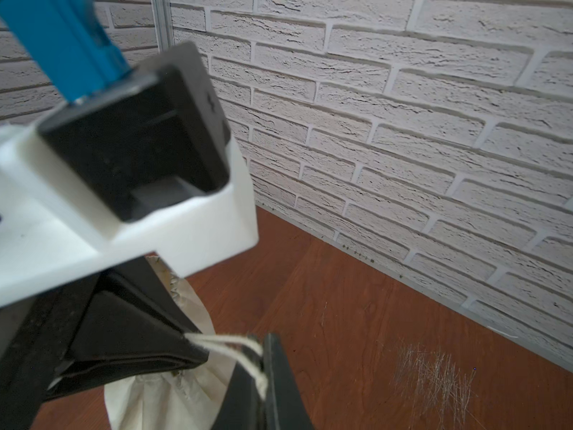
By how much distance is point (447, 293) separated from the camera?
1.992ft

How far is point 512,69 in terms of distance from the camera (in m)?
0.386

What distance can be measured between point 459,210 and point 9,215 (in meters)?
0.618

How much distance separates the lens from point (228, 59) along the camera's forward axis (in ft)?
1.968

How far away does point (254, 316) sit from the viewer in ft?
1.569

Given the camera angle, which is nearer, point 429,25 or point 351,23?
point 429,25

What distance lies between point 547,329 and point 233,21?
0.902 meters

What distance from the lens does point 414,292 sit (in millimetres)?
591

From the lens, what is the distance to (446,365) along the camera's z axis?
1.570 feet

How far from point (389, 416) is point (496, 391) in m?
0.209

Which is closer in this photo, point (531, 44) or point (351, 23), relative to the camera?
point (531, 44)

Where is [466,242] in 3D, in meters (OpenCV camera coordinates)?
(0.368, 0.053, 0.538)

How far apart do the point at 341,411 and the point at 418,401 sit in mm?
134

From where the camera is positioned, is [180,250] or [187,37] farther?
[187,37]

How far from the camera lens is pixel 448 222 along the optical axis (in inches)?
21.07

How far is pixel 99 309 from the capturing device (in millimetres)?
80

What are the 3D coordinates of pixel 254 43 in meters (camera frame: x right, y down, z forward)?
(-0.077, -0.371, 0.550)
